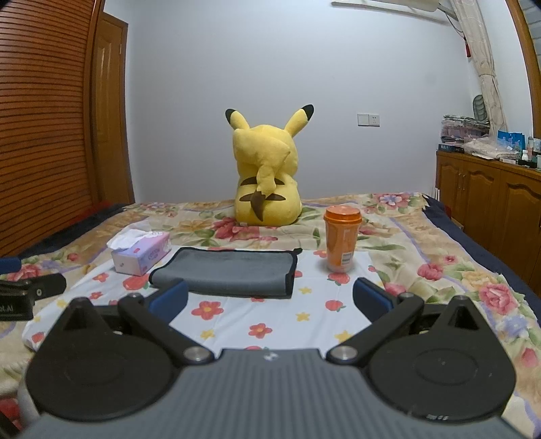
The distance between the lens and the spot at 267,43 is 154 centimeters.
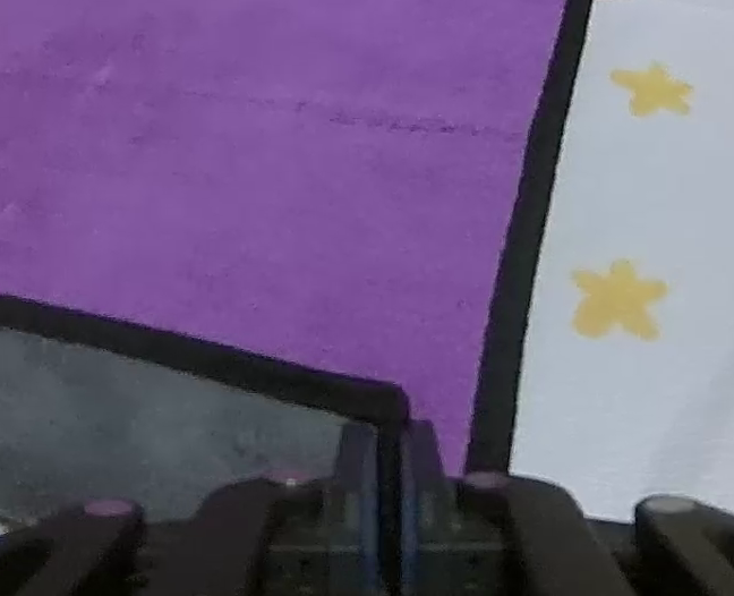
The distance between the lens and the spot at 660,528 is 8 centimeters.
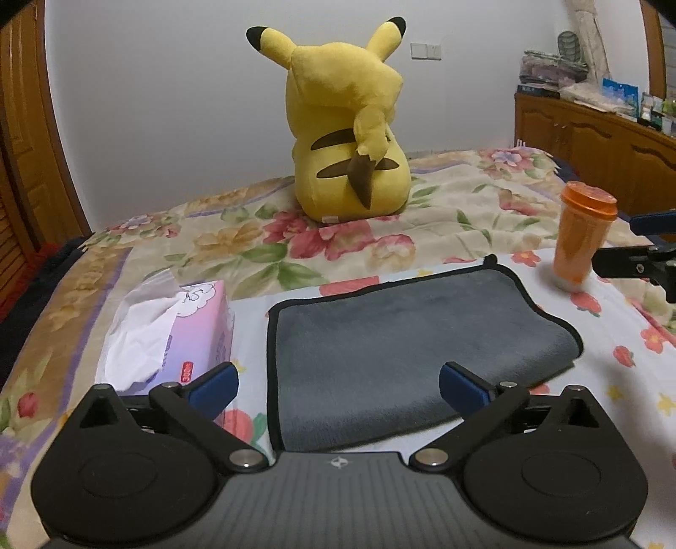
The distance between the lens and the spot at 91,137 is 109 centimeters.
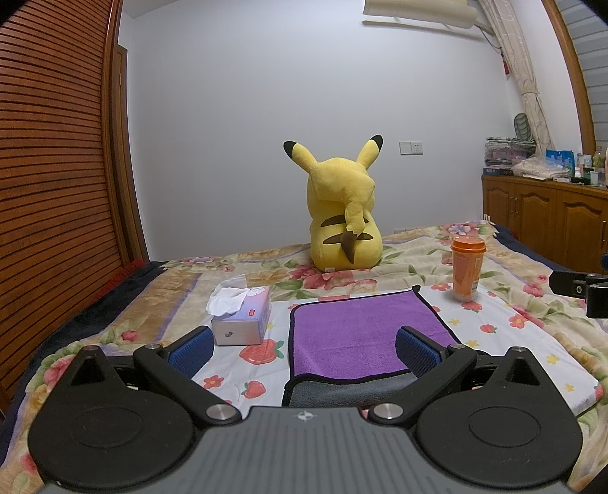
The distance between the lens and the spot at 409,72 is 158 centimeters.
